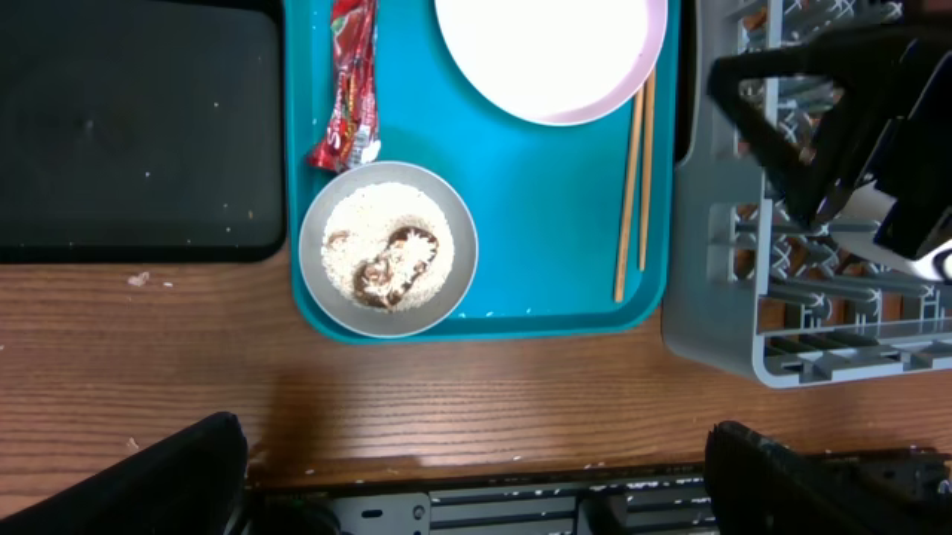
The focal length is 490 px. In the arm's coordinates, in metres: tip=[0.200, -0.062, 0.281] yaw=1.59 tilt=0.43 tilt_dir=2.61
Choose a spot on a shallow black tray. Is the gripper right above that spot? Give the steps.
Shallow black tray: pixel (142, 127)
Spot straight below the gripper: (392, 283)
Error right in the picture ≈ -0.167 m
Error up in the picture ≈ 0.107 m
Picture right, in the arm's axes = (cos(yaw), sin(yaw)) = (cos(1.59), sin(1.59)) = (-0.019, 1.000)
Picture up, in the arm's axes = (-sin(yaw), cos(yaw)) = (-1.000, -0.019)
Move = error right · picture right + error up · picture up = -0.167 · (-0.019, 1.000) + 0.107 · (-1.000, -0.019) = (-0.104, -0.169) m
Goal = tip + move = (0.200, -0.062) + (-0.104, -0.169) = (0.096, -0.231) m
Length of the move = √((-0.104)² + (-0.169)²) = 0.198 m
Lined up (within 0.02 m)? 0.198 ≥ 0.02, so no
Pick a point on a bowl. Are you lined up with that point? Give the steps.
Bowl: pixel (388, 248)
Spot straight below the gripper: (392, 283)
Error right in the picture ≈ -0.003 m
Error up in the picture ≈ 0.025 m
Picture right, in the arm's axes = (cos(yaw), sin(yaw)) = (cos(1.59), sin(1.59)) = (-0.019, 1.000)
Picture up, in the arm's axes = (-sin(yaw), cos(yaw)) = (-1.000, -0.019)
Move = error right · picture right + error up · picture up = -0.003 · (-0.019, 1.000) + 0.025 · (-1.000, -0.019) = (-0.025, -0.003) m
Goal = tip + move = (0.200, -0.062) + (-0.025, -0.003) = (0.175, -0.065) m
Length of the move = √((-0.025)² + (-0.003)²) = 0.025 m
Lined up (within 0.02 m)? 0.025 ≥ 0.02, so no
